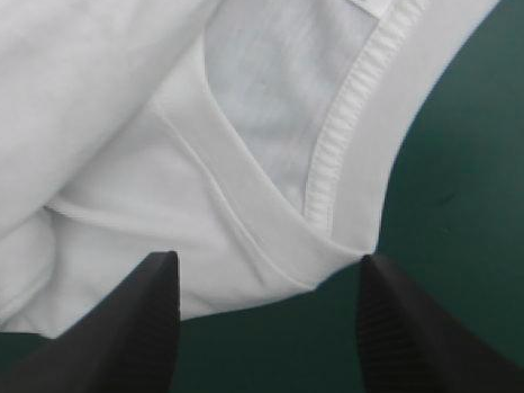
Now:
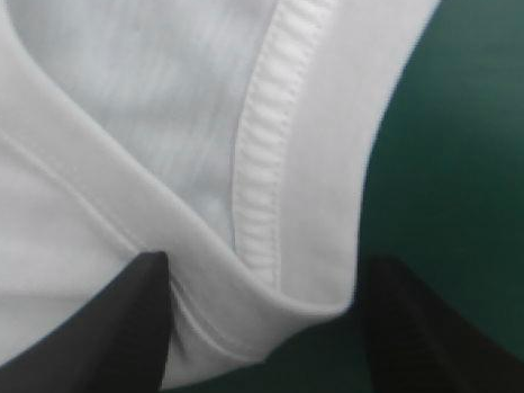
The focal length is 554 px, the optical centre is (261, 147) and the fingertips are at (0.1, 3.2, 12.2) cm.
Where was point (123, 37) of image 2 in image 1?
[255, 87]
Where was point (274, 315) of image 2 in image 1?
[325, 260]
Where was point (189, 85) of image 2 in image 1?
[290, 116]
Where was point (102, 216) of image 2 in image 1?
[222, 191]
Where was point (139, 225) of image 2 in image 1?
[243, 198]
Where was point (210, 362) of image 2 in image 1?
[282, 288]
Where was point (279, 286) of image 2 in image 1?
[330, 242]
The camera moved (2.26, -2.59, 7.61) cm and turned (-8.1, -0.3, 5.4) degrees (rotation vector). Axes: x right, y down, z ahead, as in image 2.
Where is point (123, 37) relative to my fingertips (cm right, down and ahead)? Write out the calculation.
Same point in image 1: (255, 87)
Lens distortion: small
Without the rotation = (255, 87) rotated by (8.1, 0.3, -5.4) degrees = (248, 7)
Disparity in x = 248 - 123 = 125 px
Pixels from centre = 248 - 261 = -13 px
Depth = (focal length · move right - pixels from centre · move ahead) / disparity = (554 · 2.26 - (-13) · 7.61) / 125 = (1252.04 - (-98.93)) / 125 = 1350.97 / 125 = 10.8 cm
Right of the camera = (x - centre x) · depth / focal length = (123 - 261) · 10.8 / 554 = -2.7 cm
Down from the camera = (y - centre y) · depth / focal length = (37 - 147) · 10.8 / 554 = -2.1 cm
Offset = (right, down, depth) - fingertips = (-2.7, -2.1, 10.8) - (0.1, 3.2, 12.2) = (-2.8, -5.3, -1.4) cm
Is that point where the fingertips would close? no
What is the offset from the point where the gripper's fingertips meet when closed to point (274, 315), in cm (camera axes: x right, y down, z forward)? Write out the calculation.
Same point in image 1: (325, 260)
Lens distortion: small
Without the rotation = (325, 260) rotated by (8.1, 0.3, -5.4) degrees = (333, 174)
Disparity in y = 174 - 315 = -141 px
Pixels from centre = 174 - 147 = 27 px
Depth = (focal length · move down - pixels from centre · move ahead) / disparity = (554 · (-2.59) - 27 · 7.61) / (-141) = (-1434.86 - 205.47) / (-141) = -1640.33 / (-141) = 11.6 cm
Right of the camera = (x - centre x) · depth / focal length = (274 - 261) · 11.6 / 554 = 0.3 cm
Down from the camera = (y - centre y) · depth / focal length = (315 - 147) · 11.6 / 554 = 3.5 cm
Offset = (right, down, depth) - fingertips = (0.3, 3.5, 11.6) - (0.1, 3.2, 12.2) = (0.2, 0.3, -0.6) cm
Is that point where the fingertips would close? yes
